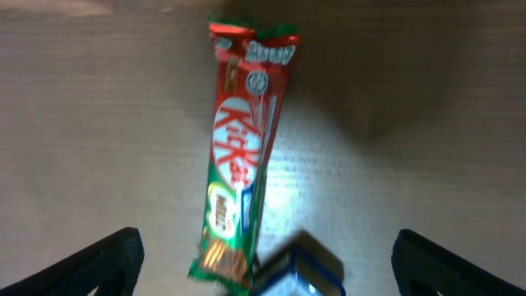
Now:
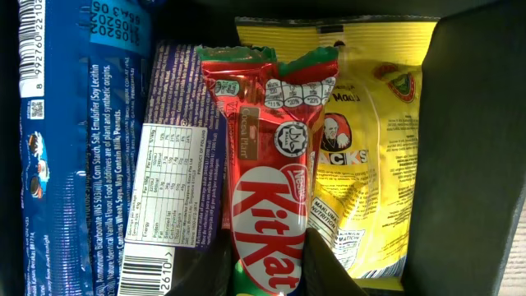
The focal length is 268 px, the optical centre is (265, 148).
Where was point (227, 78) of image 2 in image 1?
moved
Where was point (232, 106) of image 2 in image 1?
moved
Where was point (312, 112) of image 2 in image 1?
moved
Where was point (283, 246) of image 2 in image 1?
moved
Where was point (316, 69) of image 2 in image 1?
moved
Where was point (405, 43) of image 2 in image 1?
out of view
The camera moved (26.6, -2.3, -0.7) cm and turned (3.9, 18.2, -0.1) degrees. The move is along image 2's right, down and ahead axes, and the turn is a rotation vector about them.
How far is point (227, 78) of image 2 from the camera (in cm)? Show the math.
Same point in image 1: it moved, so can't triangulate
Depth by eye ~ 7.5 cm
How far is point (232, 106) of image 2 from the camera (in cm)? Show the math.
Same point in image 1: it moved, so can't triangulate
Depth by eye ~ 7.4 cm
